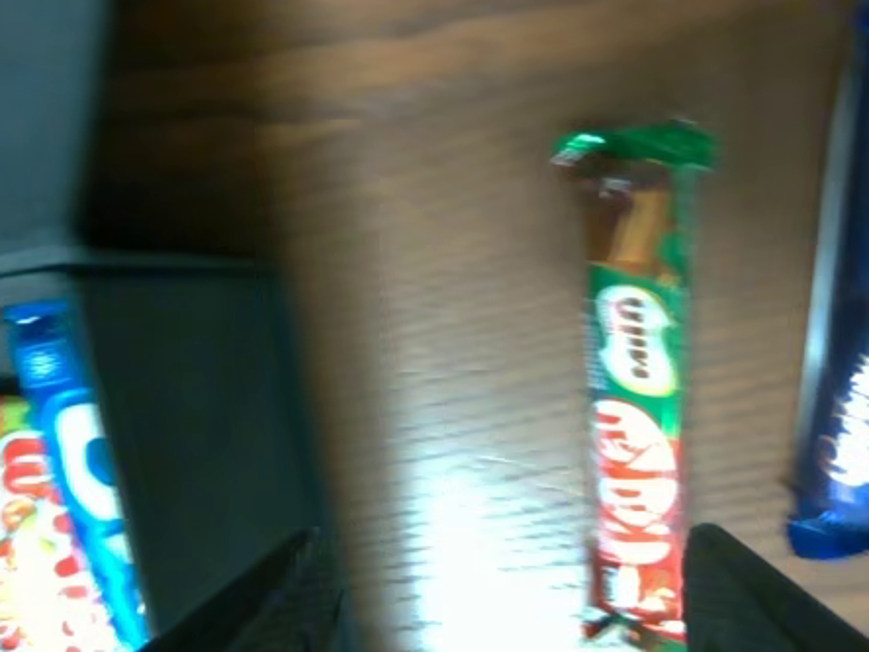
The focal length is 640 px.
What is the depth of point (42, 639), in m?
0.19
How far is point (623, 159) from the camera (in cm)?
15.9
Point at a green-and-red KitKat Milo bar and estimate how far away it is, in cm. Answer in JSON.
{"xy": [637, 163], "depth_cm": 15.8}
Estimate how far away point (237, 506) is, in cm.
15.4
